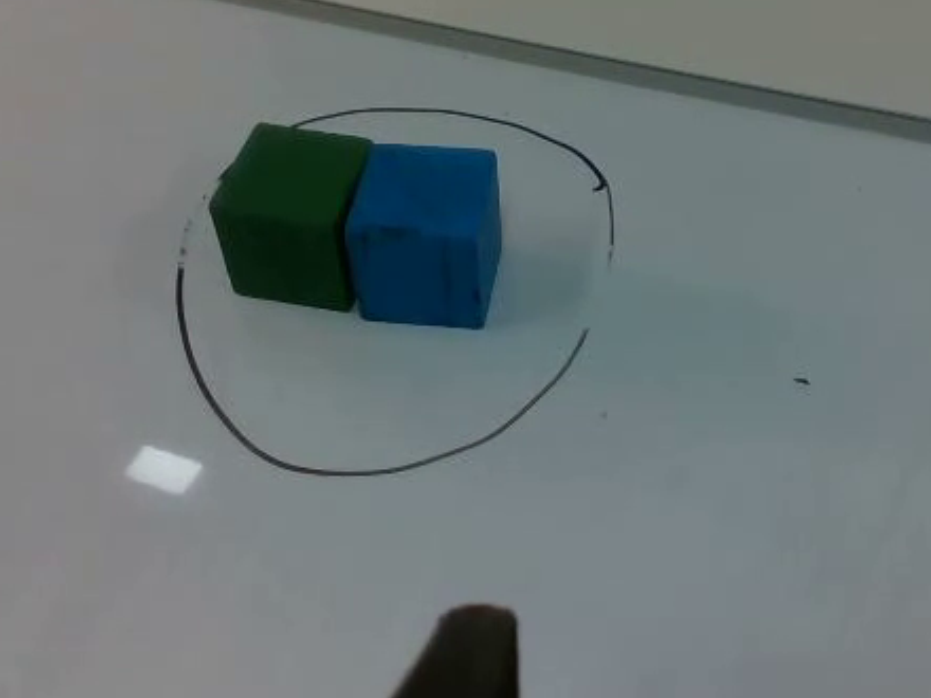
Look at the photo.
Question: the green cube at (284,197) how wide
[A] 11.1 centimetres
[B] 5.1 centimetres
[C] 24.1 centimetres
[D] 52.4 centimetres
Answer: [B]

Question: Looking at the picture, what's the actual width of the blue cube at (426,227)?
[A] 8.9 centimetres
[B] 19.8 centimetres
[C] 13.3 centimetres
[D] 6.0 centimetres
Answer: [D]

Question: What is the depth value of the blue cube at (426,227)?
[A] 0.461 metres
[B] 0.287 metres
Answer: [A]

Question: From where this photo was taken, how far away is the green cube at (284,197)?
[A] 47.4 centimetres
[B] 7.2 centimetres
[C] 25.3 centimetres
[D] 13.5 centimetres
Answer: [A]

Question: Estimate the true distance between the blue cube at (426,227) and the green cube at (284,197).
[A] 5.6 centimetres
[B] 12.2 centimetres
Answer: [A]

